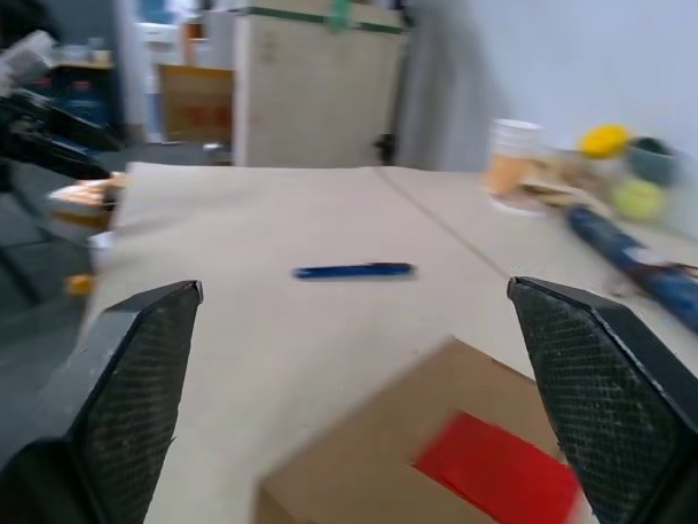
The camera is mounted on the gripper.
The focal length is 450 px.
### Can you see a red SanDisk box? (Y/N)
N

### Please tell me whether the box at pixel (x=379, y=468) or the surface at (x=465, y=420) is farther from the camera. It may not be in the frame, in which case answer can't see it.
The surface at (x=465, y=420)

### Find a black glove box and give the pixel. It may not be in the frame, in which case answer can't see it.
can't see it

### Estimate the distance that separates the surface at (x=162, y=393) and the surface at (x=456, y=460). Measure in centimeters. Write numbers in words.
Fifteen centimetres

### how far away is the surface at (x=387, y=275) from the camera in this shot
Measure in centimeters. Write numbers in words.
Forty-four centimetres

